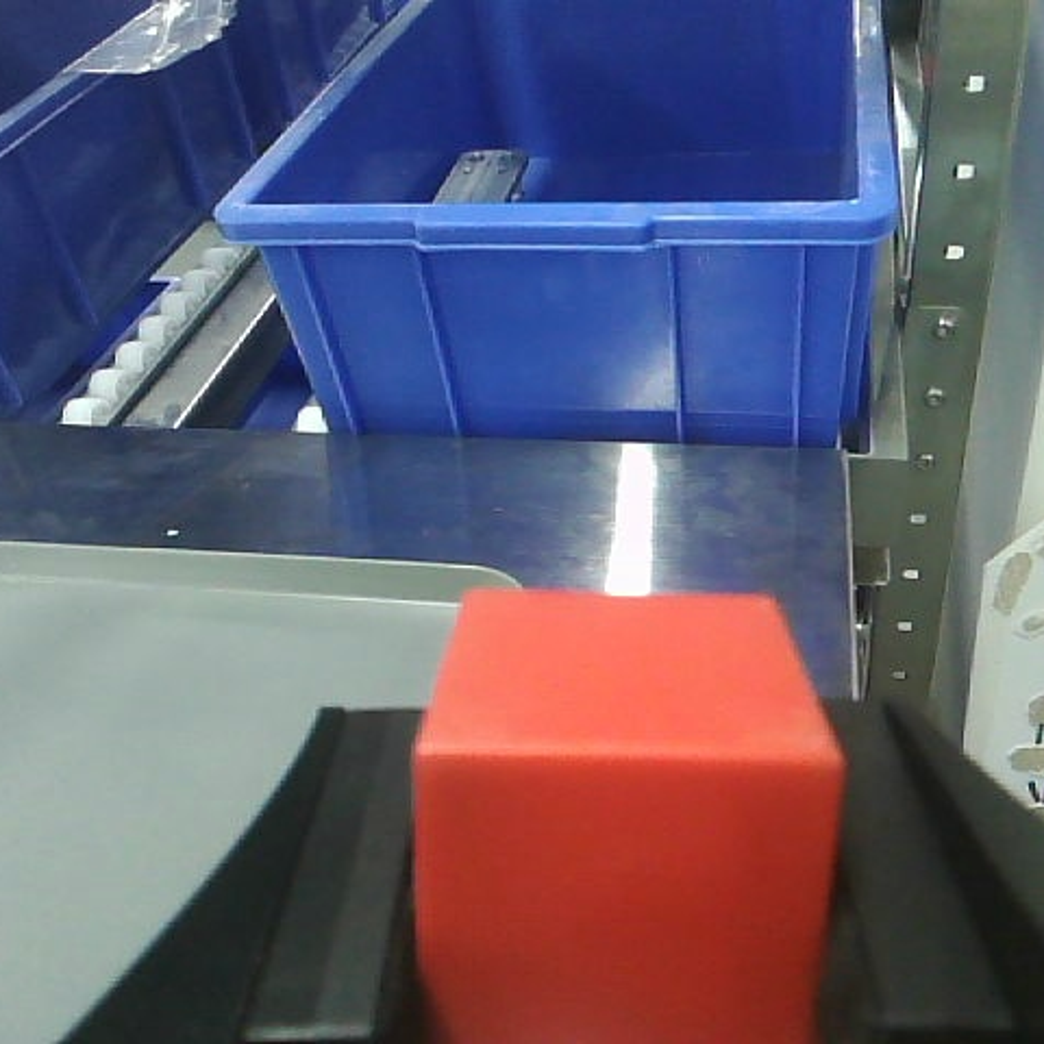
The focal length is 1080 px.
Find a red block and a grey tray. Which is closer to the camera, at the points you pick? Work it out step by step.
Red block: at (627, 762), depth: about 8.1 cm
Grey tray: at (116, 697), depth: about 44.9 cm
Comparison: 8.1 < 44.9
Closer to the camera: red block
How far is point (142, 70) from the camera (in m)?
0.780
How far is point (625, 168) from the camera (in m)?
0.970
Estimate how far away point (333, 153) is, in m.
0.670
